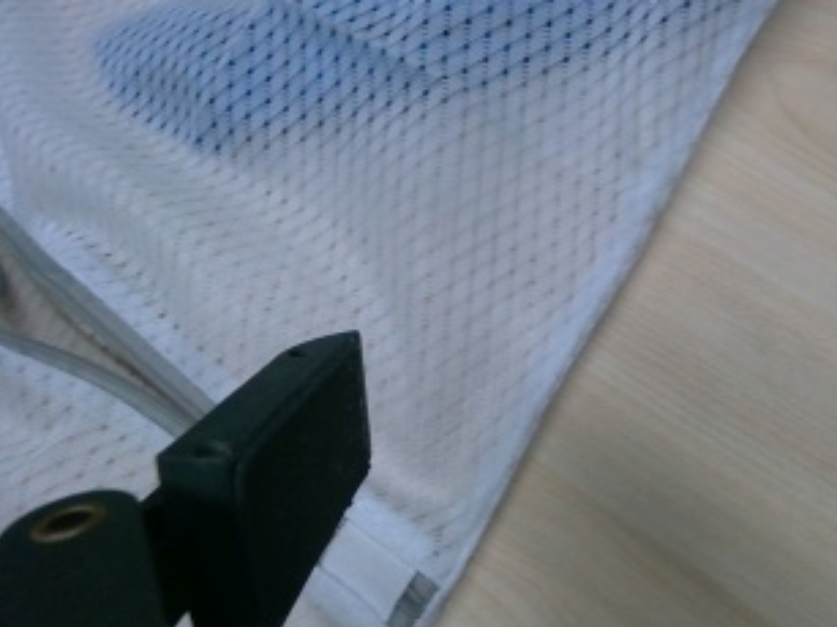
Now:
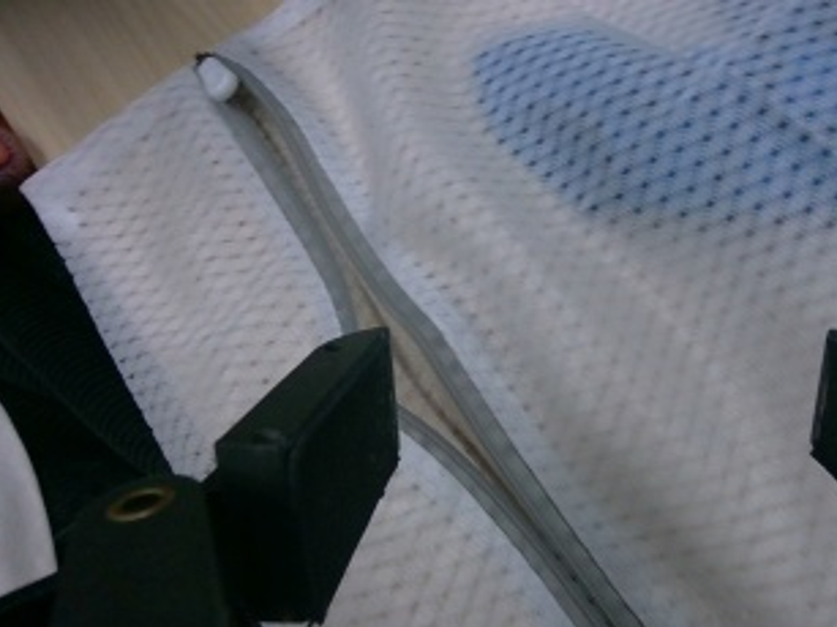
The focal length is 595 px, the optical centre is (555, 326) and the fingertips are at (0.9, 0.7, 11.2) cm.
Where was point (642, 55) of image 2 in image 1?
[216, 6]
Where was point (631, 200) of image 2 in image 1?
[223, 125]
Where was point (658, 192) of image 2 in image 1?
[241, 111]
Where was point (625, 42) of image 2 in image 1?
[206, 0]
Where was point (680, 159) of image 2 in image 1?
[252, 79]
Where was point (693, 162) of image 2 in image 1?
[264, 78]
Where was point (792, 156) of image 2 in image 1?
[332, 50]
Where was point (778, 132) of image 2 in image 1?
[316, 33]
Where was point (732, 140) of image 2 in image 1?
[288, 51]
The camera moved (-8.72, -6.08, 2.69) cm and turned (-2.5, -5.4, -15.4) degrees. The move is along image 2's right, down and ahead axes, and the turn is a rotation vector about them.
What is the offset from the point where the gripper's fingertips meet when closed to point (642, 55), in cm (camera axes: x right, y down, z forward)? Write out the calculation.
Match in image 1: (216, 6)
Lens distortion: small
With the camera's turn undone = (216, 6) rotated by (2.5, 5.4, 15.4) degrees = (375, -85)
Disparity in x = 375 - 642 = -267 px
Pixels from centre = 375 - 555 = -180 px
Depth = (focal length * move right - pixels from centre * move ahead) / disparity = (595 * (-8.72) - (-180) * 2.69) / (-267) = (-5188.4 - (-484.2)) / (-267) = -4704.2 / (-267) = 17.6 cm
Right of the camera = (x - centre x) * depth / focal length = (642 - 555) * 17.6 / 595 = 2.6 cm
Down from the camera = (y - centre y) * depth / focal length = (55 - 326) * 17.6 / 595 = -8.0 cm
Offset = (right, down, depth) - fingertips = (2.6, -8.0, 17.6) - (0.9, 0.7, 11.2) = (1.7, -8.7, 6.4) cm
Is that point where the fingertips would close? no
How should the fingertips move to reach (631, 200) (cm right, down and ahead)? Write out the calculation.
Match in image 1: (223, 125)
Lens distortion: small
With the camera's turn undone = (223, 125) rotated by (2.5, 5.4, 15.4) degrees = (353, 33)
Disparity in x = 353 - 631 = -278 px
Pixels from centre = 353 - 555 = -202 px
Depth = (focal length * move right - pixels from centre * move ahead) / disparity = (595 * (-8.72) - (-202) * 2.69) / (-278) = (-5188.4 - (-543.38)) / (-278) = -4645.02 / (-278) = 16.7 cm
Right of the camera = (x - centre x) * depth / focal length = (631 - 555) * 16.7 / 595 = 2.1 cm
Down from the camera = (y - centre y) * depth / focal length = (200 - 326) * 16.7 / 595 = -3.5 cm
Offset = (right, down, depth) - fingertips = (2.1, -3.5, 16.7) - (0.9, 0.7, 11.2) = (1.2, -4.2, 5.5) cm
Is that point where the fingertips would close? no
